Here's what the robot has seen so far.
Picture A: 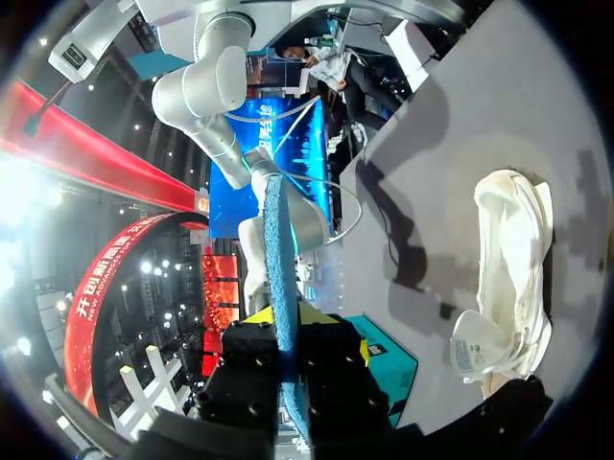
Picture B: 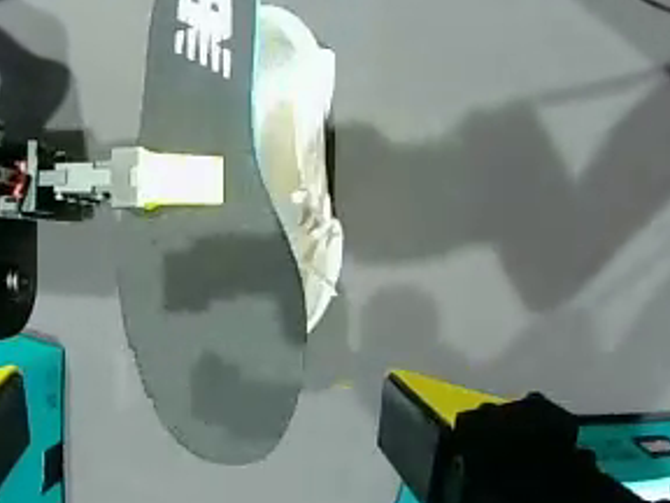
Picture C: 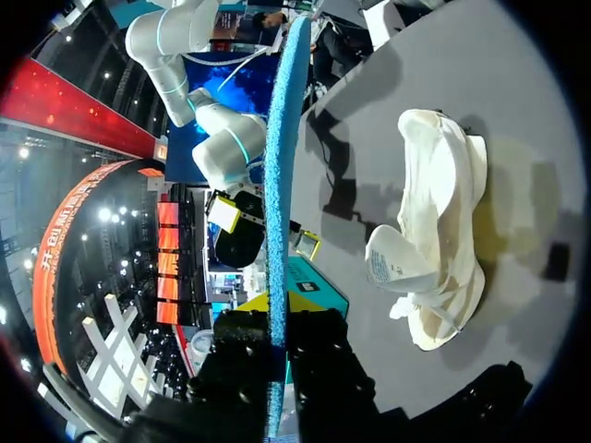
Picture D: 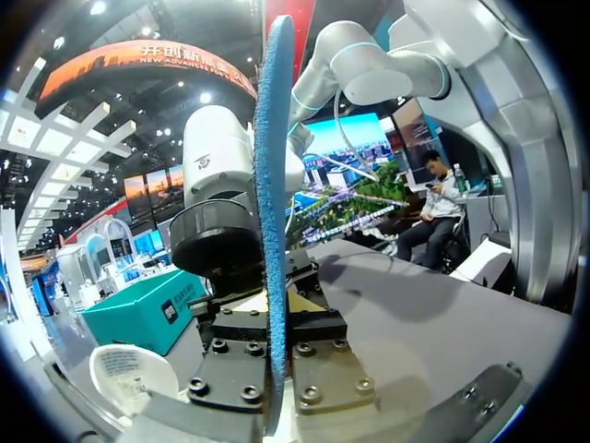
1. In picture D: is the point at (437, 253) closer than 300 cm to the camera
yes
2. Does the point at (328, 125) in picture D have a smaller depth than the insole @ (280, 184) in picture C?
no
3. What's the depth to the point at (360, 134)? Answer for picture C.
approx. 40 cm
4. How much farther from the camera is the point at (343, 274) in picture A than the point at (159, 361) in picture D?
86 cm
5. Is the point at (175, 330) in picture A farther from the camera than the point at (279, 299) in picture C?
yes
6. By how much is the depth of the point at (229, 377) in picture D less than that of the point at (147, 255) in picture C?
544 cm
